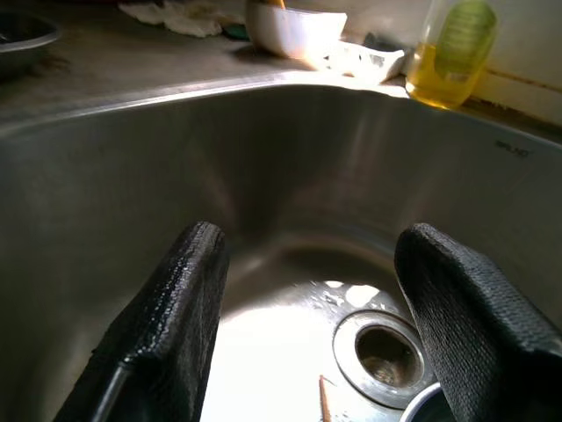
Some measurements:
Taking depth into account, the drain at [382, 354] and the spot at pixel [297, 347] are 8.9 centimeters apart.
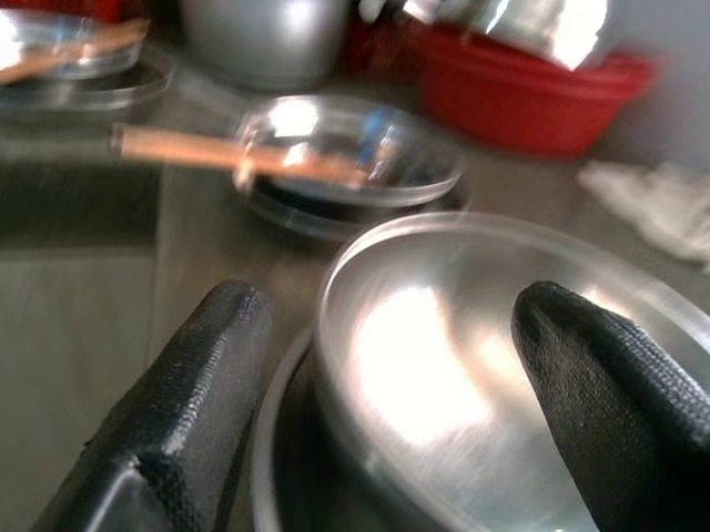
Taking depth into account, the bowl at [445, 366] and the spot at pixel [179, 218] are 19.7 centimeters apart.
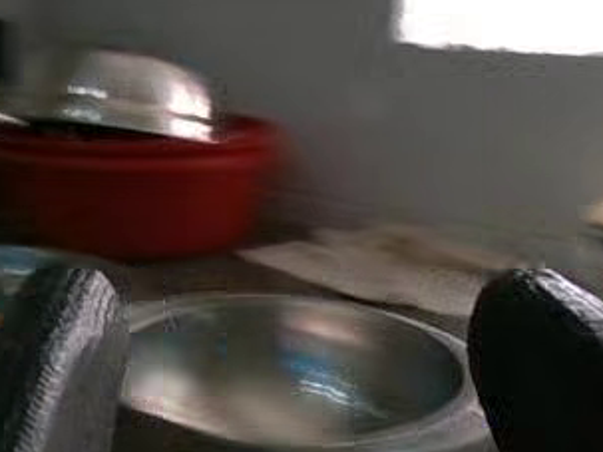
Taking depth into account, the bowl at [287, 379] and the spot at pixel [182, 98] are 46.5 centimeters apart.
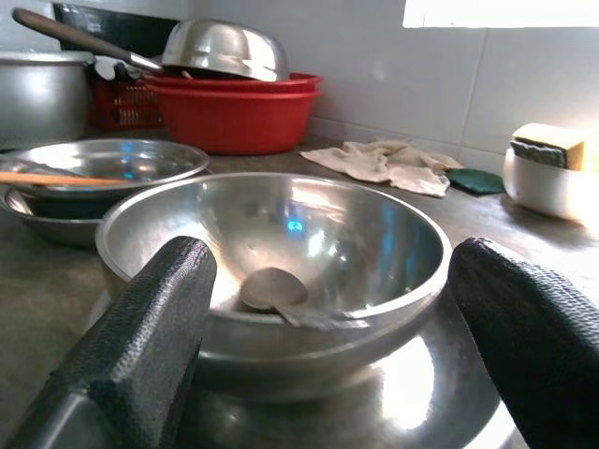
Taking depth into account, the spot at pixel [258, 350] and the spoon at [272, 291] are 10.1 centimeters apart.
